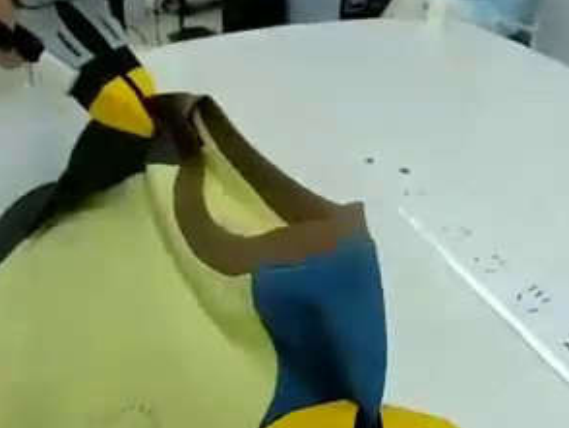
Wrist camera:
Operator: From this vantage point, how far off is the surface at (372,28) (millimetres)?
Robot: It's about 739 mm away.
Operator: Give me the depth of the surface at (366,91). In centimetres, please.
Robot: Its depth is about 48.8 cm.
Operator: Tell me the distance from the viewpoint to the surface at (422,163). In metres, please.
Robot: Depth: 0.361 m.
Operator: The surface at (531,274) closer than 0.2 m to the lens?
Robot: no
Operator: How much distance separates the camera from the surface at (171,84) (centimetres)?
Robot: The camera is 52.0 cm from the surface at (171,84).
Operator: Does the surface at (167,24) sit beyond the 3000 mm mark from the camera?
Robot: yes
